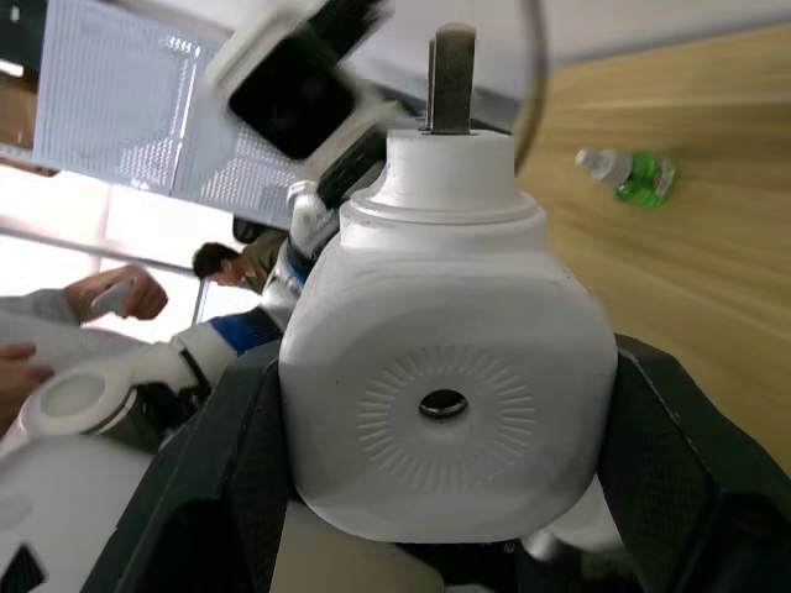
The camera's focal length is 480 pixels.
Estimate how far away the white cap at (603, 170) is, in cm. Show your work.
Actual span ≈ 2.5 cm
Edges: (603, 150), (603, 182)
Span in the image = 182 - 150 = 32 px
Depth = focal length * actual span / span in the image = 480 * 2.5 / 32 = 37.5 cm
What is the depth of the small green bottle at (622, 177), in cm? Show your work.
Actual span ≈ 3.8 cm
Edges: (616, 197), (630, 153)
Span in the image = sqrt((630 - 616)^2 + (197 - 153)^2) = 46 px
Depth = focal length * actual span / span in the image = 480 * 3.8 / 46 = 39.7 cm
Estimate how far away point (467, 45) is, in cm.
7.6
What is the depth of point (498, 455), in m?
0.083
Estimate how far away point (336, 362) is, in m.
0.074
